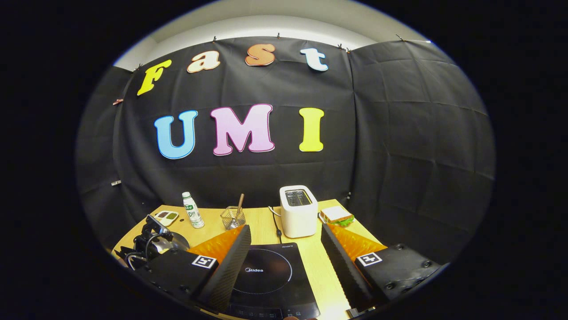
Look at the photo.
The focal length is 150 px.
Going by depth from the camera, is pixel (373, 71) the nearer one relative to pixel (176, 230)? Answer: no
Camera distance of pixel (252, 215)? Answer: Pixel (252, 215) sits about 67.4 centimeters away.
Measure the straight-line distance from pixel (374, 111) to pixel (294, 59). Answer: Looks like 70.6 centimeters.
does pixel (374, 111) sit further than 120 centimeters away from the lens Answer: no
Camera-to-pixel (294, 59) range? Answer: It's 77.7 centimeters away.
